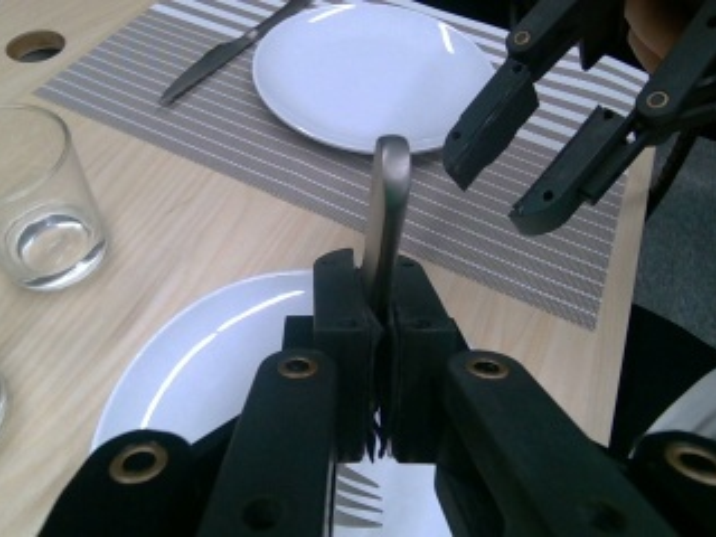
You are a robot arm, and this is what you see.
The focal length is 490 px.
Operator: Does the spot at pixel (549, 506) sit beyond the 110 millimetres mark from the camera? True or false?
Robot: False
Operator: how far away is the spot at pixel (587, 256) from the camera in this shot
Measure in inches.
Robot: Approximately 13.5 inches
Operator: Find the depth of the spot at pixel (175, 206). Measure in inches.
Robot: Approximately 12.8 inches
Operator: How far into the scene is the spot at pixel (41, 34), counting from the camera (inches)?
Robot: Approximately 16.5 inches
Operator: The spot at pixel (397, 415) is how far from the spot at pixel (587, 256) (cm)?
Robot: Approximately 30.0 centimetres
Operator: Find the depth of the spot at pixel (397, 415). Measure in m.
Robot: Approximately 0.083 metres
